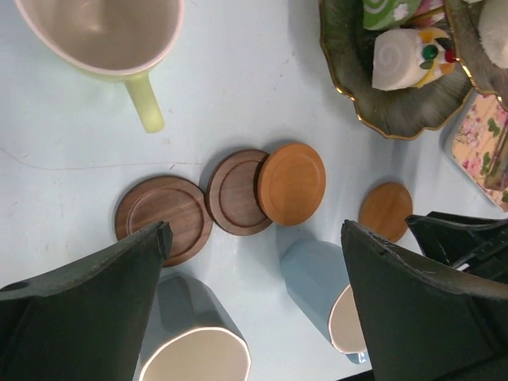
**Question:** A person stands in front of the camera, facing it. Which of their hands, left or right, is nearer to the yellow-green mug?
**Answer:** right

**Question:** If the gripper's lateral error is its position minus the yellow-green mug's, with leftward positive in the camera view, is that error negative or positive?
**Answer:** negative

